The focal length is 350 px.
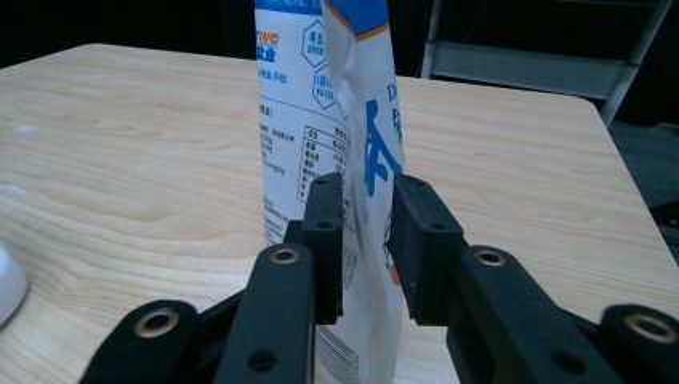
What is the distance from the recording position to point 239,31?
139.9cm

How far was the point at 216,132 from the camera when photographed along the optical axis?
1.151ft

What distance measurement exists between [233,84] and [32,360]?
36.2cm

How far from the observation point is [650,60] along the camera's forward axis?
1.24 m

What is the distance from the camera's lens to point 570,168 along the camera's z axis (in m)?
0.29

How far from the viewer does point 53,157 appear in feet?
1.04

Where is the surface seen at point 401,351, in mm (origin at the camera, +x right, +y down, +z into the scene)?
(30, 78, 169)

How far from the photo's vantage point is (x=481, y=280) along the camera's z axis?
6.3cm

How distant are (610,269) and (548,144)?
14.8 centimetres

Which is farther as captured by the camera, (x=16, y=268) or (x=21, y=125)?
(x=21, y=125)

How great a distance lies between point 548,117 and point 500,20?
4.030ft

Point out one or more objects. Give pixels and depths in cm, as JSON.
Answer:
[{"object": "pouch", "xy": [321, 103], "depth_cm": 9.7}]

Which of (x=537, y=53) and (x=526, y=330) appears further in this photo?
(x=537, y=53)

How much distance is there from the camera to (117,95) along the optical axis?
0.43 metres

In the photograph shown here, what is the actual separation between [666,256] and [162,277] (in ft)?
1.01

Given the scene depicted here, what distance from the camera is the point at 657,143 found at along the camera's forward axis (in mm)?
1529

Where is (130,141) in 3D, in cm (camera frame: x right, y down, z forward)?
(-20.3, -4.9, 33.8)

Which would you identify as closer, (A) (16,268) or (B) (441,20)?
(A) (16,268)
